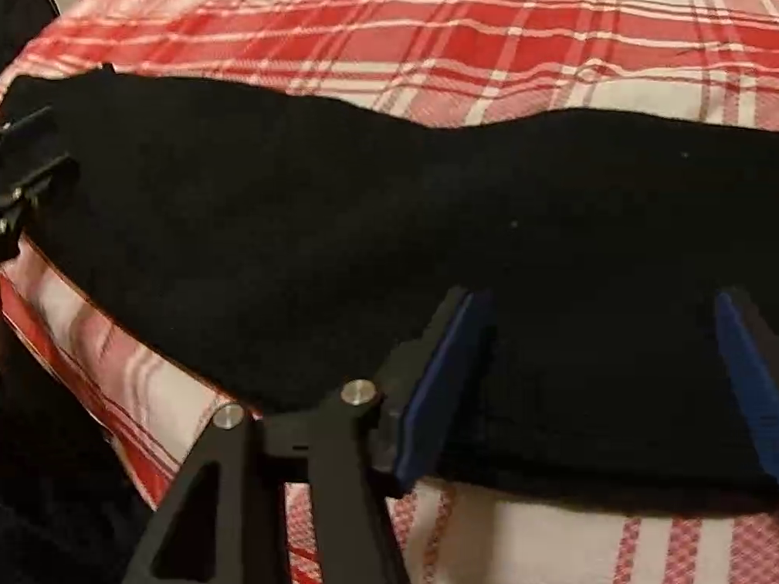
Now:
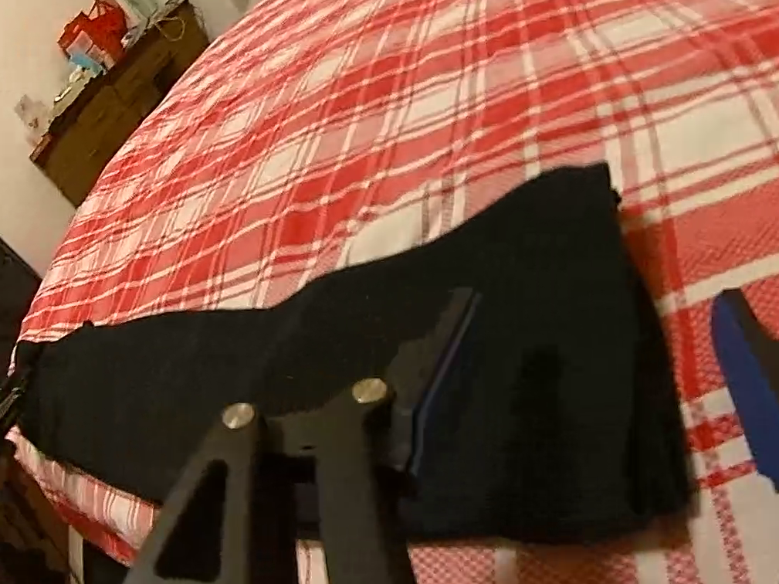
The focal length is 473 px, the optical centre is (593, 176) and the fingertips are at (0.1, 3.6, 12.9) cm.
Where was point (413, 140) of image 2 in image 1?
[641, 17]
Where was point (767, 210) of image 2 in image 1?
out of view
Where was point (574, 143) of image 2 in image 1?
out of view
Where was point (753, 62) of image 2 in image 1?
out of view
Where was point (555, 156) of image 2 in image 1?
out of view
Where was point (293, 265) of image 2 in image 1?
[461, 85]
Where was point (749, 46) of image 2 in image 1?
out of view
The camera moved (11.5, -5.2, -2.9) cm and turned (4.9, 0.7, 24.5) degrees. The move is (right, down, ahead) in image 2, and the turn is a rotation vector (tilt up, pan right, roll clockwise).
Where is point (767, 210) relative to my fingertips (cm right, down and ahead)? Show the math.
Same point in image 1: out of view, so can't triangulate
Depth by eye ≈ 15.7 cm
Right of the camera ≈ 6.1 cm
Down from the camera ≈ 1.2 cm
Offset = (right, down, depth) − fingertips = (6.1, 1.2, 15.7) − (0.1, 3.6, 12.9) = (6.0, -2.4, 2.8) cm
Is that point where the fingertips would close? no
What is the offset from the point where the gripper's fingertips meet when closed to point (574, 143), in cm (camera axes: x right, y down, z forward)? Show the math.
Same point in image 1: out of view, so can't triangulate
Depth by eye ≈ 23.1 cm
Right of the camera = (x − centre x) × depth / focal length = (574 − 593) × 23.1 / 473 = -0.9 cm
Down from the camera = (y − centre y) × depth / focal length = (143 − 176) × 23.1 / 473 = -1.6 cm
Offset = (right, down, depth) − fingertips = (-0.9, -1.6, 23.1) − (0.1, 3.6, 12.9) = (-1.0, -5.2, 10.2) cm
Is that point where the fingertips would close? no
